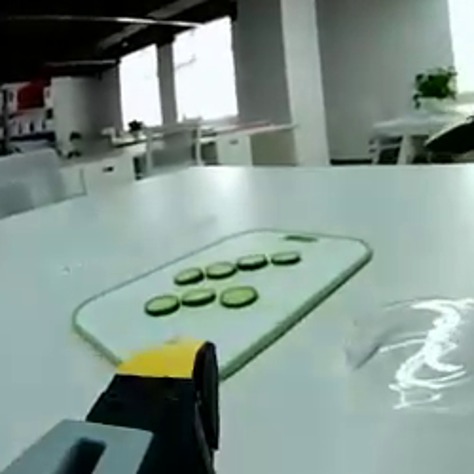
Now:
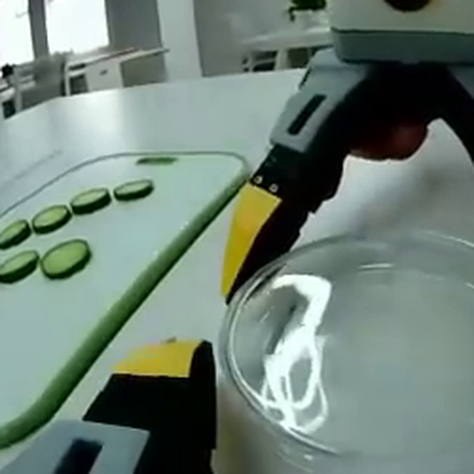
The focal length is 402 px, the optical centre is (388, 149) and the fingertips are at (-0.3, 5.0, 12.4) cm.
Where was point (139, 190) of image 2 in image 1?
[290, 259]
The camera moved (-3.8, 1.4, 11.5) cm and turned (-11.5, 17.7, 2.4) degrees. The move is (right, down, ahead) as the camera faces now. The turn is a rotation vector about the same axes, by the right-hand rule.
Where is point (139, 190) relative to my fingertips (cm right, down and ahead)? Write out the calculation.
In image 1: (290, 259)
Lens distortion: too large to triangulate
Depth by eye ~ 23.9 cm
Right of the camera ~ -17.2 cm
Down from the camera ~ 2.9 cm
Offset = (right, down, depth) - fingertips = (-17.2, 2.9, 23.9) - (-0.3, 5.0, 12.4) = (-16.9, -2.1, 11.5) cm
Between the fingers? no
